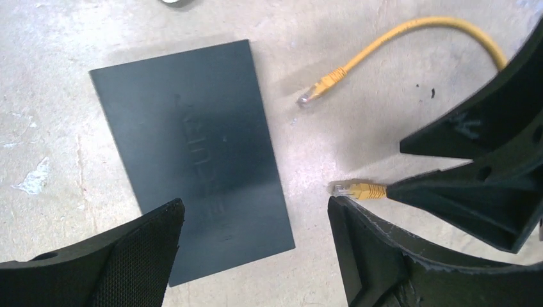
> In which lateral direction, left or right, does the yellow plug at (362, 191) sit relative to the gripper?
right
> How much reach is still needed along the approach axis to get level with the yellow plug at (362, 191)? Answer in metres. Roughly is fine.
around 0.05 m
